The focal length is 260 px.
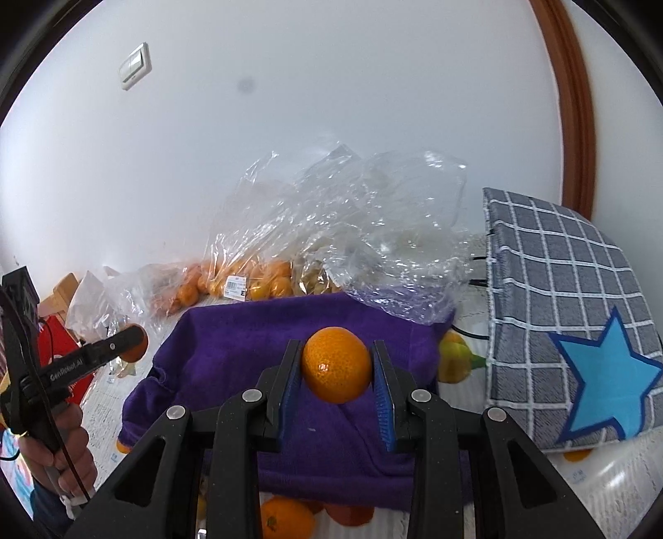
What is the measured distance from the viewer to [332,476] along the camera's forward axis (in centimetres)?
15.9

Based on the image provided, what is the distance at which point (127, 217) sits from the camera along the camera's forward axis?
1.494 ft

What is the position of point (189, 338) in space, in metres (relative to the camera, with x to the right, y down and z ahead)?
(-0.212, 0.080, 0.320)

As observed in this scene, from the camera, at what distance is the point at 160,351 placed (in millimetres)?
278

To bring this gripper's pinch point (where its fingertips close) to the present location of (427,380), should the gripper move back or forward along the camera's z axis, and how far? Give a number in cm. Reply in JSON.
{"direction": "forward", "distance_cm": 5.6}

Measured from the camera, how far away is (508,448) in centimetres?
4.9

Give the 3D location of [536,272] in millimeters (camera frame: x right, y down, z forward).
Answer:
(224, -12, 221)

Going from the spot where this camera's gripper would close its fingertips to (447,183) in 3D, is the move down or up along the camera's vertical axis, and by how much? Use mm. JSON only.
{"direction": "up", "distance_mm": 128}

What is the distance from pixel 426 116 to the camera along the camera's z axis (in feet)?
1.07

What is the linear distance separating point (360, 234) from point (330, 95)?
0.23 m

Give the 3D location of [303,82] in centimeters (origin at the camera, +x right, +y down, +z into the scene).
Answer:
(-5.2, -31.5, 30.8)

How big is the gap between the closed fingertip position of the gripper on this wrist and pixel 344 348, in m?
0.03

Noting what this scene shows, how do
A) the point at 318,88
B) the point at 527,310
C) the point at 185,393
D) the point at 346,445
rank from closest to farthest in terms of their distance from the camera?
the point at 346,445 < the point at 527,310 < the point at 185,393 < the point at 318,88

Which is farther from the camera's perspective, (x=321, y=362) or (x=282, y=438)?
(x=321, y=362)

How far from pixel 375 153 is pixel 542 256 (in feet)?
0.95

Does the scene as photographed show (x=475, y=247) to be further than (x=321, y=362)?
Yes

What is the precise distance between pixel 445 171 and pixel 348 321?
191mm

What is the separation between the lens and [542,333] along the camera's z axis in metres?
0.19

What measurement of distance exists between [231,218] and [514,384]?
17.55 inches

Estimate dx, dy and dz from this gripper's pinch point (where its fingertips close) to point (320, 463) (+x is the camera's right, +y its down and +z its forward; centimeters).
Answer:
(-1.4, 11.2, 4.2)

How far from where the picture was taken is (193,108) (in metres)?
0.33

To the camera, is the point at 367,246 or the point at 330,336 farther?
the point at 367,246

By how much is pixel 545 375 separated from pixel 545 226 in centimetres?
19.7

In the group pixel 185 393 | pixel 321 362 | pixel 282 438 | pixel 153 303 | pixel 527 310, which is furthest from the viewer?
pixel 153 303

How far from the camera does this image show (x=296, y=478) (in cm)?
13.9

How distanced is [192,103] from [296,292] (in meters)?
0.40

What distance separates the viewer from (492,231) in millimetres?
277
